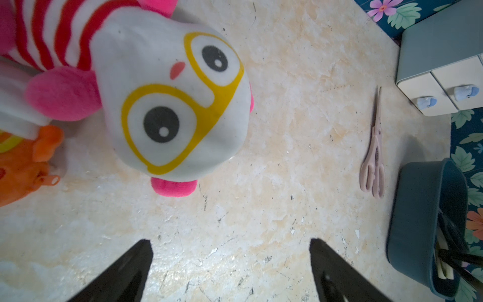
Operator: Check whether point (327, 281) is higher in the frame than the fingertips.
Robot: no
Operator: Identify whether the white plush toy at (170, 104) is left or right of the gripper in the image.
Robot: left
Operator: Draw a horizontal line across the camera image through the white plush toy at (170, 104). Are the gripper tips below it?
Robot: yes
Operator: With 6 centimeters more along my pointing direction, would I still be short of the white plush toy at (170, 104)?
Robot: no
